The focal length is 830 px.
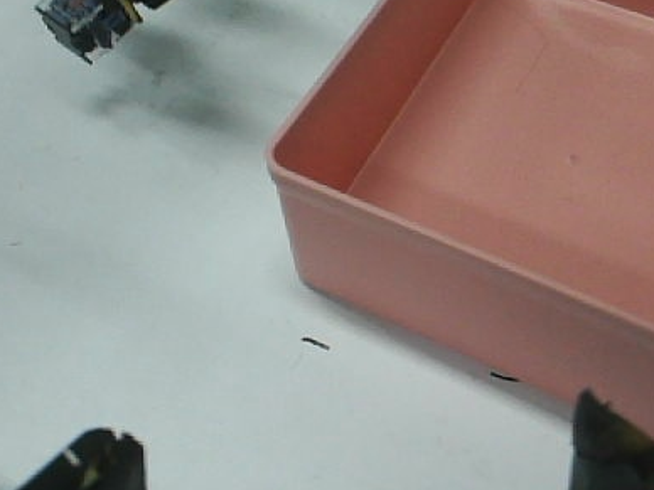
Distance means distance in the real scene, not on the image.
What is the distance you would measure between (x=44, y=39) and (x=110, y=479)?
51.4 cm

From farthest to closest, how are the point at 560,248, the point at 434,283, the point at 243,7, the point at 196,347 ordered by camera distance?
the point at 243,7 > the point at 560,248 > the point at 196,347 > the point at 434,283

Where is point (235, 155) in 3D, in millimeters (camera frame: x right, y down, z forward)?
(-56, -54, 504)

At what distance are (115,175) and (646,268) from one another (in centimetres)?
30.7

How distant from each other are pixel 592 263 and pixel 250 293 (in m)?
0.188

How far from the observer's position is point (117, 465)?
0.338 ft

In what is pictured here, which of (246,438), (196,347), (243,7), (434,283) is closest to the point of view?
(434,283)

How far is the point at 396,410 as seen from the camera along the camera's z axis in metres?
0.410

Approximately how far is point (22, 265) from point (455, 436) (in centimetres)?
25.0

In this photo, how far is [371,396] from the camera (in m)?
0.414

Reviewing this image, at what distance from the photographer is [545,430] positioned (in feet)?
1.327

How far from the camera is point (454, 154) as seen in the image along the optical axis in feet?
1.637

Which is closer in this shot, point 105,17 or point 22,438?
point 22,438

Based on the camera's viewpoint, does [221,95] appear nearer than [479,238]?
No

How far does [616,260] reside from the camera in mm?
457

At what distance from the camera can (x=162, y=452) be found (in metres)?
0.398

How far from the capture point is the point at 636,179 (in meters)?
0.490

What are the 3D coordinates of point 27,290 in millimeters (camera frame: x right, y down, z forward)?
(-161, 24, 449)

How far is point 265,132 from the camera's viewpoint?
1.688 feet

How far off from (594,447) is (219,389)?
0.329 m

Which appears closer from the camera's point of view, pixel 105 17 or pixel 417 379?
pixel 417 379

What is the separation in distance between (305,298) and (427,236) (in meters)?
0.118

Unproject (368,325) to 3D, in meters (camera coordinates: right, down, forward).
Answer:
(0.022, 0.043, 0.437)
